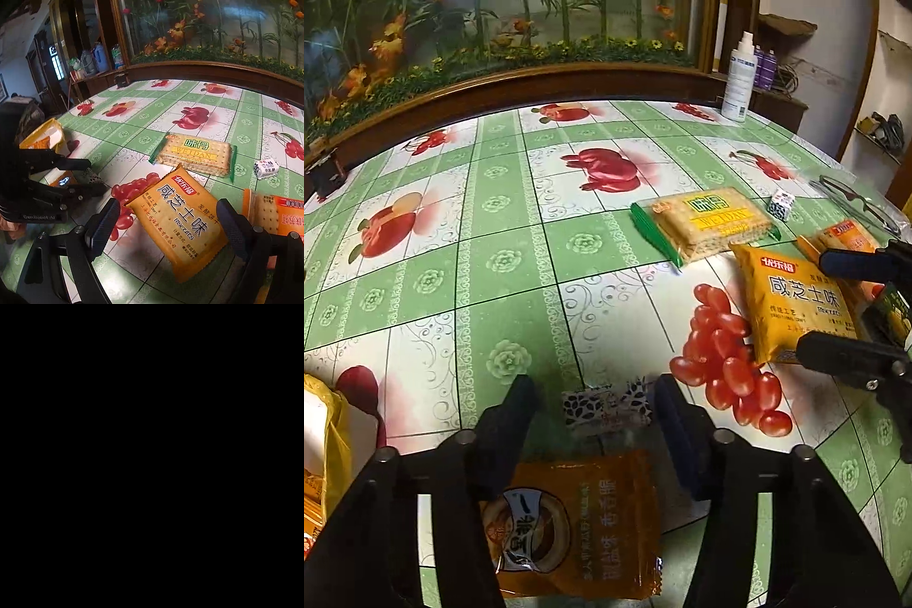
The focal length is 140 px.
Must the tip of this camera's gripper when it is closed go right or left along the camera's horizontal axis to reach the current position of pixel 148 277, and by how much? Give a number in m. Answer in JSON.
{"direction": "left", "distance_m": 0.022}

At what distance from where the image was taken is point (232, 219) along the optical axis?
74 millimetres

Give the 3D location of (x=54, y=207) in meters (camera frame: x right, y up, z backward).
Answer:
(-0.091, -0.047, -0.101)

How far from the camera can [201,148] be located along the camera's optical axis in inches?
6.76

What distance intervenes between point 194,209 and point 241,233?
0.193 feet

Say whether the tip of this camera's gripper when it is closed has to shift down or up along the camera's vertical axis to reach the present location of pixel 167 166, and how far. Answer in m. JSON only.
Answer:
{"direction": "up", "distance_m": 0.025}

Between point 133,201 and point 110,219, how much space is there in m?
0.05

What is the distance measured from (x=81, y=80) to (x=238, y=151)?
194.4 centimetres

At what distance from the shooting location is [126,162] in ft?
0.68

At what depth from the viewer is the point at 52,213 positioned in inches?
3.94

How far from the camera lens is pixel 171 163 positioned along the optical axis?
0.591ft

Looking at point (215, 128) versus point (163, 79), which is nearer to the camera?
point (215, 128)

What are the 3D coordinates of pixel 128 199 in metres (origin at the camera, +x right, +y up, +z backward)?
(-0.028, -0.055, -0.159)

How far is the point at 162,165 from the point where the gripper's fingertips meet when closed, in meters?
0.07

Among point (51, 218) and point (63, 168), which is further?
point (63, 168)

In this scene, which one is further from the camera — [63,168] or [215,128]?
[215,128]

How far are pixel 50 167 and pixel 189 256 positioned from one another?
0.661 ft

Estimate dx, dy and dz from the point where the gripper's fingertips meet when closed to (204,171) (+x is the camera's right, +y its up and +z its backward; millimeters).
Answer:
(48, 22, -36)

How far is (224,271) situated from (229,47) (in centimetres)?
121.8

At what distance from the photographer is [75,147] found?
27.6 centimetres

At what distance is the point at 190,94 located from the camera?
359 millimetres

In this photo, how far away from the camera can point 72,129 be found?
1.159ft

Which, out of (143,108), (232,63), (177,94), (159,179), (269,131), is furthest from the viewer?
(232,63)

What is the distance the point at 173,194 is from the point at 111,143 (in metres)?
0.16

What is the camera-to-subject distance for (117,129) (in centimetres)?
28.5

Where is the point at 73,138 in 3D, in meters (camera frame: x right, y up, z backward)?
(-0.190, 0.035, -0.311)

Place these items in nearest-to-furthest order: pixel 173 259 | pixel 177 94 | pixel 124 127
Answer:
pixel 173 259
pixel 124 127
pixel 177 94
